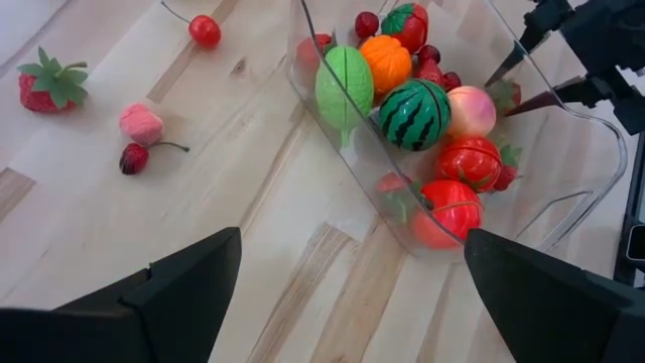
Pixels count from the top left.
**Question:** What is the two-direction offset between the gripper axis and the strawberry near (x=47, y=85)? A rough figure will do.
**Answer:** 0.20 m to the left / 0.04 m up

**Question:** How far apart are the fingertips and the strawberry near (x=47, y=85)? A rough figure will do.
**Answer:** 0.25 m

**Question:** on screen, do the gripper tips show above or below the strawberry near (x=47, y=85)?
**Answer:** below

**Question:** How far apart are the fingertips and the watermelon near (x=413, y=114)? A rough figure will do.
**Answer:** 0.18 m

